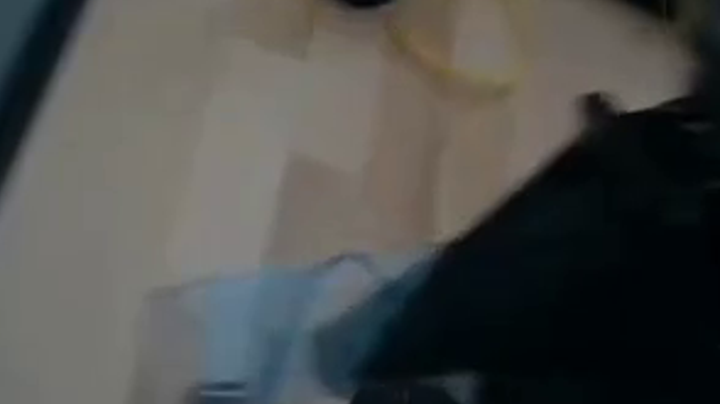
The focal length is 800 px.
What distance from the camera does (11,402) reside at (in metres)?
0.30

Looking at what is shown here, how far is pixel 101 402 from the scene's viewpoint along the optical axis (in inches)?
12.25

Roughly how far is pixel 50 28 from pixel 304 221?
16.0 centimetres

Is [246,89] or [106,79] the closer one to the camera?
[106,79]

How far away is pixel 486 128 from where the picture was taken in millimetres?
476

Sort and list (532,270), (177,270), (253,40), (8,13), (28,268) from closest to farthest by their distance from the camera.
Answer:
(532,270), (28,268), (177,270), (8,13), (253,40)

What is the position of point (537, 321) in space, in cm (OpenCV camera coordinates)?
(3.3, 2.3, 15.0)

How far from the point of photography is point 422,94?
0.47 m

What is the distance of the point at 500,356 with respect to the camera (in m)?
0.15

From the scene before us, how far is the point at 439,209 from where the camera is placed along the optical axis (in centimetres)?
43.0

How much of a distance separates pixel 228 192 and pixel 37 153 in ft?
0.29

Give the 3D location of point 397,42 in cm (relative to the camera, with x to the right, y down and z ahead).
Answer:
(2.2, -9.3, 48.4)

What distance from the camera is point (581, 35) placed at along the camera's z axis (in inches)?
21.82

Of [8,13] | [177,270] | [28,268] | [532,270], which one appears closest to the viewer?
[532,270]

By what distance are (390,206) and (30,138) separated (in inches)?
7.07

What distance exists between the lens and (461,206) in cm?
43.7

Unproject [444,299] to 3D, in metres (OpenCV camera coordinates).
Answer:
(0.016, 0.019, 0.156)

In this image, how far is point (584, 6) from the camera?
572mm

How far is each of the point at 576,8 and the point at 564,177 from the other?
429 millimetres

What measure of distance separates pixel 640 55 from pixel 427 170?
21.7 centimetres

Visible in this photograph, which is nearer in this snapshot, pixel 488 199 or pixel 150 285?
pixel 150 285

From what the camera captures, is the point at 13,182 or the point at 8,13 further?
the point at 8,13

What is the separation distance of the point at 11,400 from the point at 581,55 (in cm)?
41.2
